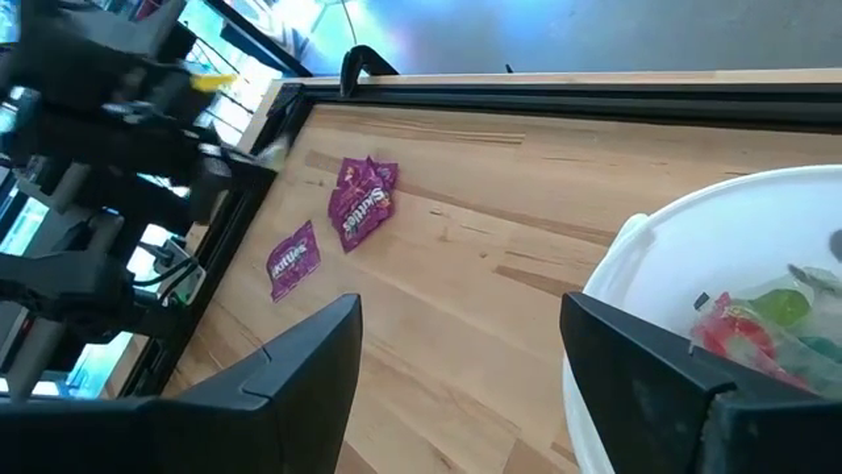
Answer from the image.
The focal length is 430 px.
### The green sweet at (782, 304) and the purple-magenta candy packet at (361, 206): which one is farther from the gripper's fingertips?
purple-magenta candy packet

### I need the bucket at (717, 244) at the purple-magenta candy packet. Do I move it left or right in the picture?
left

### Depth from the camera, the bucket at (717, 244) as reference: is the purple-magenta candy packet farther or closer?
farther

